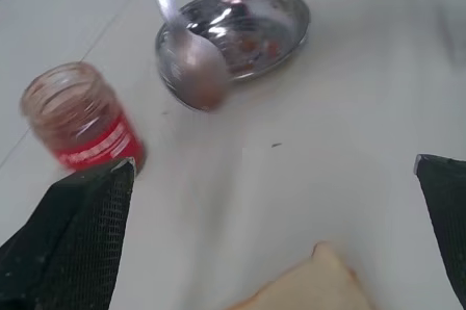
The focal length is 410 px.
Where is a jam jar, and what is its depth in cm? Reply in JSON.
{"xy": [81, 115], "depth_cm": 25.2}
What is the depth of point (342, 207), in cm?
25.3
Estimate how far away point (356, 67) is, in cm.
33.6
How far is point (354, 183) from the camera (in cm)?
26.4
